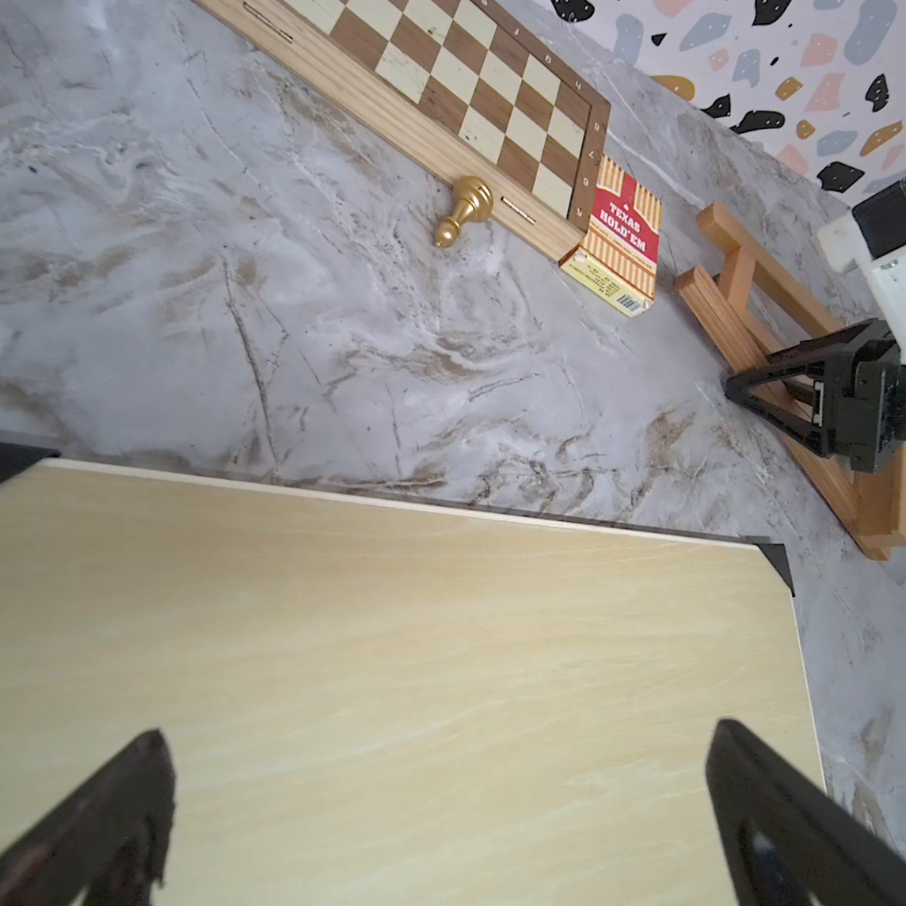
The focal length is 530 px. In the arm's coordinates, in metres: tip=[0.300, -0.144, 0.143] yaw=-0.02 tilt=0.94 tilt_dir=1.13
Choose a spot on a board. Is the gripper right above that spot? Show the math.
Board: at (435, 693)
Going straight down, the gripper lands at: (278, 705)
Gap right in the picture ≈ 0.066 m
Gap up in the picture ≈ 0.002 m
Picture right, in the arm's axes = (cos(yaw), sin(yaw)) = (cos(-0.02), sin(-0.02)) = (1.000, -0.020)
Picture up, in the arm's axes = (-sin(yaw), cos(yaw)) = (0.020, 1.000)
Move = gap right × picture right + gap up × picture up = 0.066 × (1.000, -0.020) + 0.002 × (0.020, 1.000) = (0.066, 0.001) m
New position = tip + move = (0.300, -0.144) + (0.066, 0.001) = (0.366, -0.143) m
Length of the move = √(0.066² + 0.001²) = 0.066 m
Lined up (within 0.02 m)? 0.066 ≥ 0.02, so no
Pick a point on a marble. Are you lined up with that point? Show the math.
Marble: at (39, 218)
Going straight down, the gripper lands at: (278, 705)
Gap right in the picture ≈ -0.109 m
Gap up in the picture ≈ 0.163 m
Picture right, in the arm's axes = (cos(yaw), sin(yaw)) = (cos(-0.02), sin(-0.02)) = (1.000, -0.020)
Picture up, in the arm's axes = (-sin(yaw), cos(yaw)) = (0.020, 1.000)
Move = gap right × picture right + gap up × picture up = -0.109 × (1.000, -0.020) + 0.163 × (0.020, 1.000) = (-0.106, 0.165) m
New position = tip + move = (0.300, -0.144) + (-0.106, 0.165) = (0.194, 0.021) m
Length of the move = √((-0.106)² + 0.165²) = 0.196 m
Lined up (within 0.02 m)? 0.196 ≥ 0.02, so no
